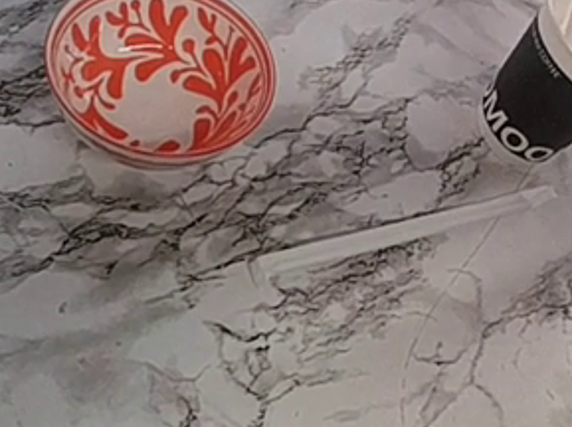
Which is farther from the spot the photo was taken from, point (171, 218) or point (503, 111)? Point (503, 111).
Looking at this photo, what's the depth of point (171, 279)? 32.9 cm.
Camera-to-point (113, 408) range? 29.1 cm.
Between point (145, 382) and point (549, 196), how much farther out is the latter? 14.2 cm.
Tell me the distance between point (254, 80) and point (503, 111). 17.6 cm.
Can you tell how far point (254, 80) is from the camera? 34.1 cm.
